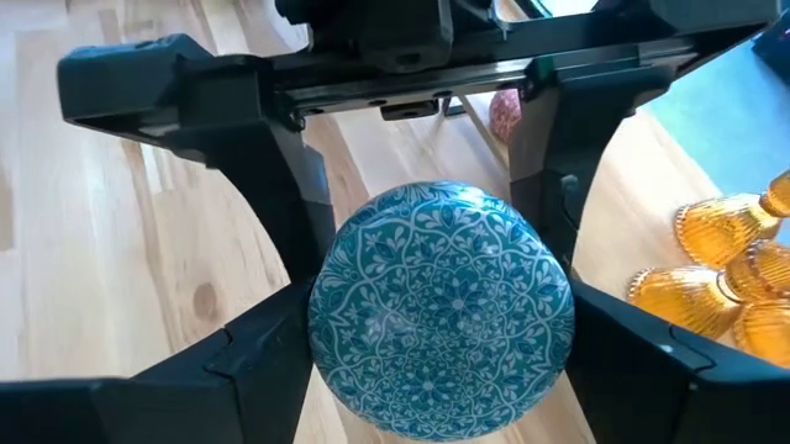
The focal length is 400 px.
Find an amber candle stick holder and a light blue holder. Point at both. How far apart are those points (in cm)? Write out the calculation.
Amber candle stick holder: at (720, 223), depth: about 32.3 cm
Light blue holder: at (442, 301), depth: about 8.4 cm
Offset across the image: about 25.2 cm
Depth offset = 32.3 - 8.4 = 23.9 cm
Total distance = sqrt(offset across the image^2 + depth offset^2) = sqrt(25.2^2 + 23.9^2) = 34.7 cm
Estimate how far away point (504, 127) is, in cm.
35.3
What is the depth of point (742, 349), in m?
0.302
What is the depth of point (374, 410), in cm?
9.3
